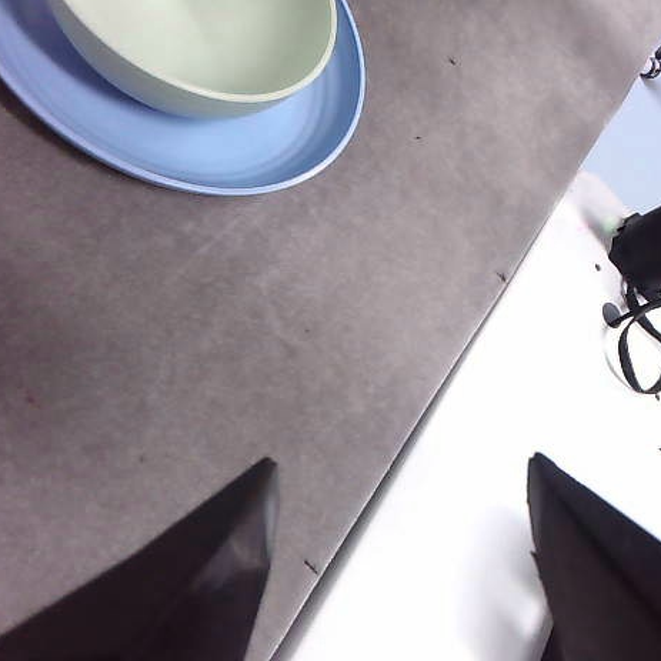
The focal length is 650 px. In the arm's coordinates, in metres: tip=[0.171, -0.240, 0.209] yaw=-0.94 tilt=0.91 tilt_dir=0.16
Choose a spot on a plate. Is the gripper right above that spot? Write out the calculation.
Plate: pixel (269, 150)
Where the gripper would land: (179, 551)
Offset right in the image ≈ 0.016 m
Offset up in the image ≈ 0.203 m
Image right, in the arm's axes = (cos(yaw), sin(yaw)) = (cos(-0.94), sin(-0.94)) = (0.590, -0.808)
Image up, in the arm's axes = (-sin(yaw), cos(yaw)) = (0.808, 0.590)
Move = offset right × image right + offset up × image up = 0.016 × (0.590, -0.808) + 0.203 × (0.808, 0.590) = (0.173, 0.107) m
Target = tip + move = (0.171, -0.240) + (0.173, 0.107) = (0.344, -0.133) m
Distance to move = √(0.173² + 0.107²) = 0.203 m
Lined up (within 0.02 m)? 0.203 ≥ 0.02, so no
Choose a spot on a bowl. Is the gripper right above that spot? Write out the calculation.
Bowl: pixel (196, 46)
Where the gripper would land: (179, 551)
Offset right in the image ≈ -0.030 m (measured parallel to the ground, though from here the point appears right of the landing spot)
Offset up in the image ≈ 0.251 m
Image right, in the arm's axes = (cos(yaw), sin(yaw)) = (cos(-0.94), sin(-0.94)) = (0.590, -0.808)
Image up, in the arm's axes = (-sin(yaw), cos(yaw)) = (0.808, 0.590)
Move = offset right × image right + offset up × image up = -0.030 × (0.590, -0.808) + 0.251 × (0.808, 0.590) = (0.185, 0.172) m
Target = tip + move = (0.171, -0.240) + (0.185, 0.172) = (0.356, -0.068) m
Distance to move = √(0.185² + 0.172²) = 0.253 m
Lined up (within 0.02 m)? 0.253 ≥ 0.02, so no
